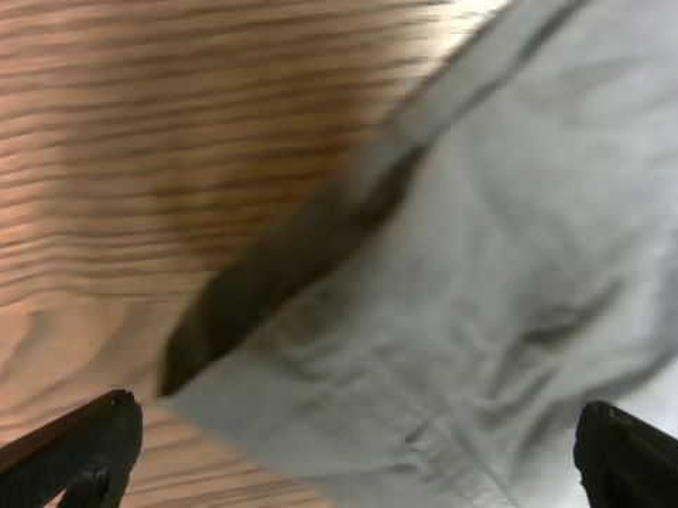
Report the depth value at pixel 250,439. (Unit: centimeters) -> 15.0 cm
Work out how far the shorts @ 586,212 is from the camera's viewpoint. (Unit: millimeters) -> 114 mm
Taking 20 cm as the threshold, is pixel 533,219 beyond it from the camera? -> No
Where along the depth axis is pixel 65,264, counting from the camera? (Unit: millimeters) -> 131 mm
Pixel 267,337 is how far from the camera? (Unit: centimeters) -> 13.5 cm
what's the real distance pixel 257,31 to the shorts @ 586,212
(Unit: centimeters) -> 9.1 cm
